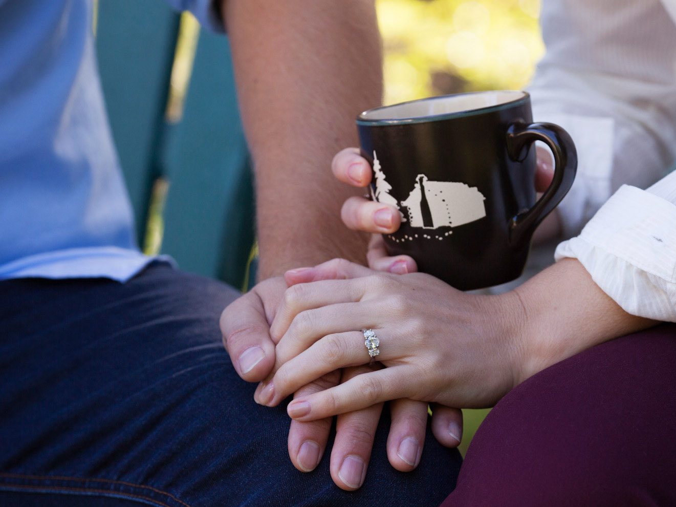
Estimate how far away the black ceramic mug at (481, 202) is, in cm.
93.5
